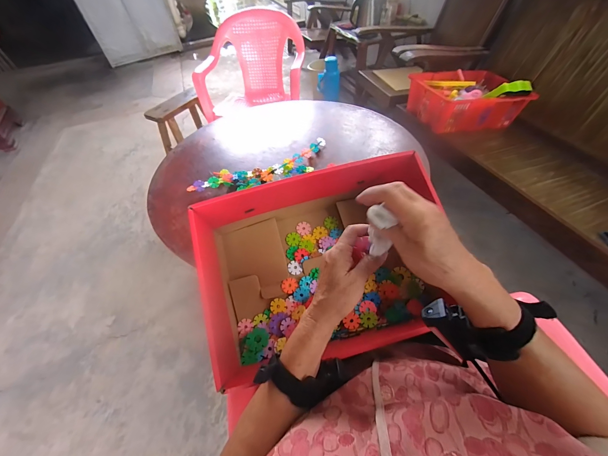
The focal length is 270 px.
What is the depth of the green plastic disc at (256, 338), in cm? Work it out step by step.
Edges: (244, 338), (269, 338)
Actual size ≈ 4.7 cm
Size in pixels = 269 - 244 = 25 px
Distance = focal length * actual size / size in pixels = 270 * 4.7 / 25 = 50.8 cm
